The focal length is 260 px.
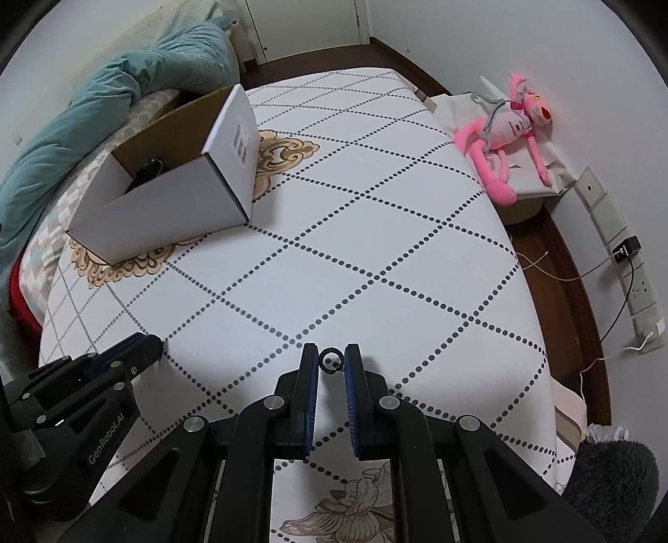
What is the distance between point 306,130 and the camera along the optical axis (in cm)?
24.2

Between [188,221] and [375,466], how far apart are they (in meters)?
0.209

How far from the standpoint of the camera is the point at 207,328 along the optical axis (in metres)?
0.159

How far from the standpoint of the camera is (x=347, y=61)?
4.485ft

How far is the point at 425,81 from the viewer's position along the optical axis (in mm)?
1062

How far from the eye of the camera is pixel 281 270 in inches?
6.71

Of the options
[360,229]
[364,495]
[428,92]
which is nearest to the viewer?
[364,495]

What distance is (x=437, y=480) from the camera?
40 mm

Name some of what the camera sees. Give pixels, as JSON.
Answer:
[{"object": "small dark ring", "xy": [331, 362]}]

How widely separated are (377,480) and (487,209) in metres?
0.194

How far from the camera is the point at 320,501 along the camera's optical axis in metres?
0.103

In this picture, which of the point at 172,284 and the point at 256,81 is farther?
the point at 256,81

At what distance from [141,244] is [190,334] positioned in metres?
0.106

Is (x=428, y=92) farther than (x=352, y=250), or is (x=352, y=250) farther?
(x=428, y=92)

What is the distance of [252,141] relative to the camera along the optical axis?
0.704ft

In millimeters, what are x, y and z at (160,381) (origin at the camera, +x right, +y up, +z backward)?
(-125, -78, -145)

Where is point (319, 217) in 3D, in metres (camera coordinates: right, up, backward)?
(-0.011, 0.039, -0.186)

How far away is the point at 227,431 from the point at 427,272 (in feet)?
0.451
